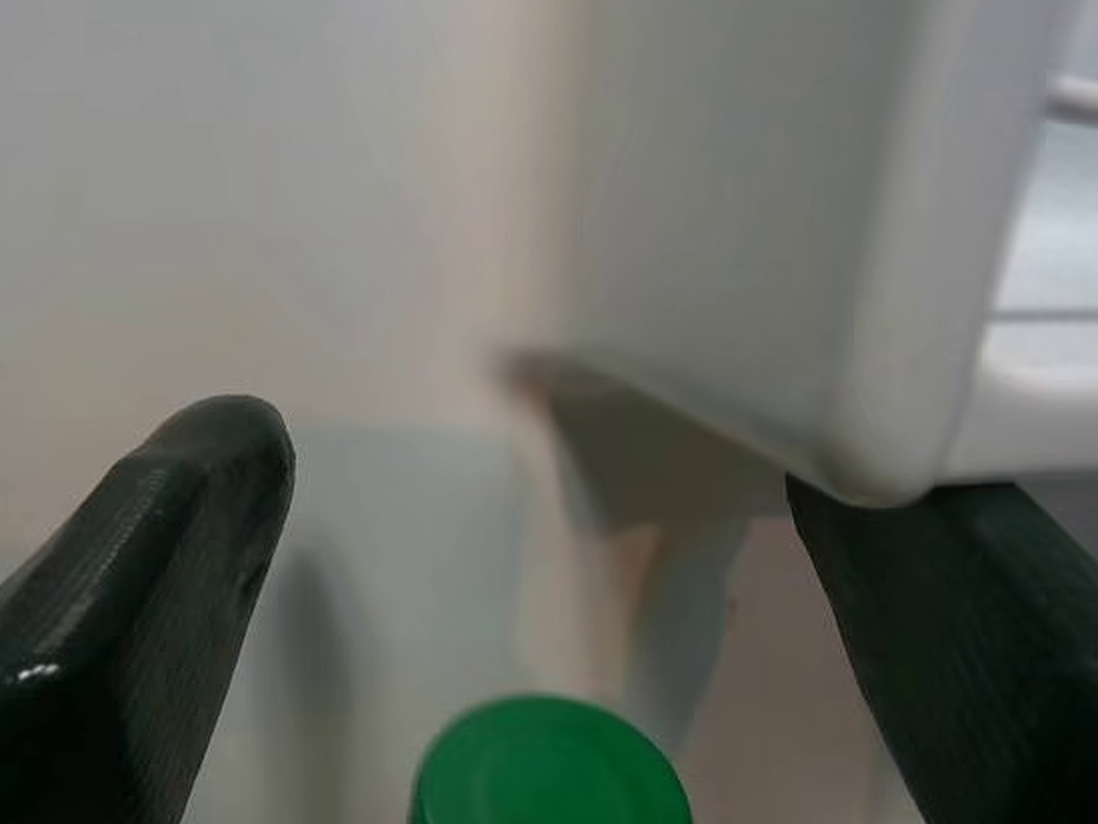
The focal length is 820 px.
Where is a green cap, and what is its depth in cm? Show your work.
Location: (549, 767)
Edge pixels: (423, 762), (669, 762)
Apparent size = 669 - 423 = 246 px
True size ~ 2.7 cm
Distance from the camera = focal length * true size / apparent size = 820 * 2.7 / 246 = 9.0 cm
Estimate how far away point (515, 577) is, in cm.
13.9
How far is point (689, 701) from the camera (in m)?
0.148
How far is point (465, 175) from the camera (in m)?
0.116
